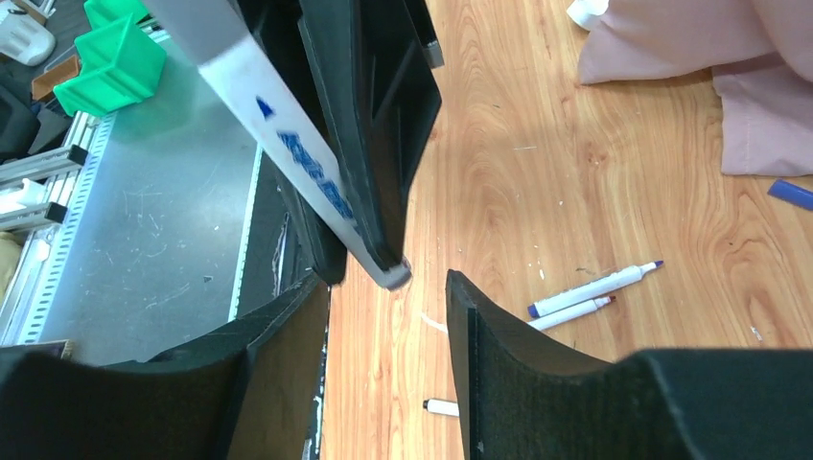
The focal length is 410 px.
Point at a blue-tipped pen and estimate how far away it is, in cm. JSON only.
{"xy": [593, 287], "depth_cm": 33.3}
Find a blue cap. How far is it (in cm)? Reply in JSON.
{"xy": [792, 194], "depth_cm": 30.9}
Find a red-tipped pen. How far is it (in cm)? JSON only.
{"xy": [572, 313], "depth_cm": 33.4}
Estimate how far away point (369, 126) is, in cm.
11.0
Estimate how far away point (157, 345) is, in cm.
48.7
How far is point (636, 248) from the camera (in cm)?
34.2
